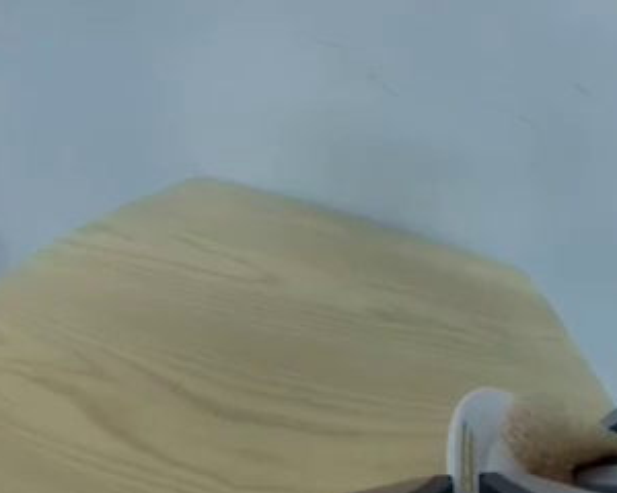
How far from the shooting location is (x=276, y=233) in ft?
1.301

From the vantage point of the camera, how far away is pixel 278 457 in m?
0.149

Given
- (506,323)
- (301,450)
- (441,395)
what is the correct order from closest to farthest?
(301,450), (441,395), (506,323)

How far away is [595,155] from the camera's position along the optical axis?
0.347 m

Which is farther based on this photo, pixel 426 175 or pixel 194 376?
pixel 426 175

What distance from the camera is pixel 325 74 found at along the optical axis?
0.445 metres

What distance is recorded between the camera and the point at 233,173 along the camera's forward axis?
537mm

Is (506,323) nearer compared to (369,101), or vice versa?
(506,323)

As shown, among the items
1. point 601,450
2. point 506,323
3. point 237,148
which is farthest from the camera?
point 237,148

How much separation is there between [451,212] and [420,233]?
6.0cm

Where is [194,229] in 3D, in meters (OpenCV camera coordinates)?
(-0.129, -0.021, 0.381)

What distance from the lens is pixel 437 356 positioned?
0.743ft

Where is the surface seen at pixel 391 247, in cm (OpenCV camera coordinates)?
(10.7, -0.1, 41.1)

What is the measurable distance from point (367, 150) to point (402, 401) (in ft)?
1.223

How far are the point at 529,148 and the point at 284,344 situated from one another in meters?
0.432

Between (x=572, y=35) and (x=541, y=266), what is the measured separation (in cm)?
37.6

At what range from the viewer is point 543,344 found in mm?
251

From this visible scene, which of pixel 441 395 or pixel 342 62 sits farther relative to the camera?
pixel 342 62

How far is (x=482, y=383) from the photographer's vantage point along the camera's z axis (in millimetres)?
200

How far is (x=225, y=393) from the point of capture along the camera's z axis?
18.6 cm

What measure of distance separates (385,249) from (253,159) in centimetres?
25.8

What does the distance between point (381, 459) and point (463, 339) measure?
0.149 meters

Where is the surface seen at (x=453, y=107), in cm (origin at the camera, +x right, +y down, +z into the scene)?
(18.6, -20.7, 40.6)
